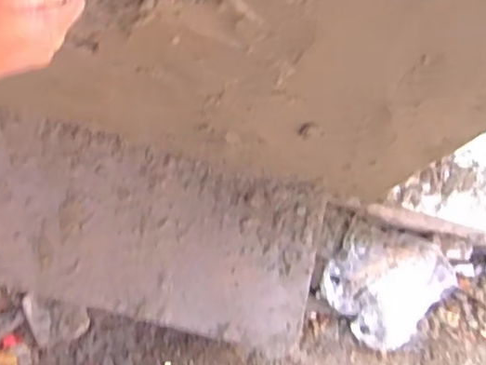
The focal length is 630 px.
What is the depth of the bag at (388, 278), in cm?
125.3
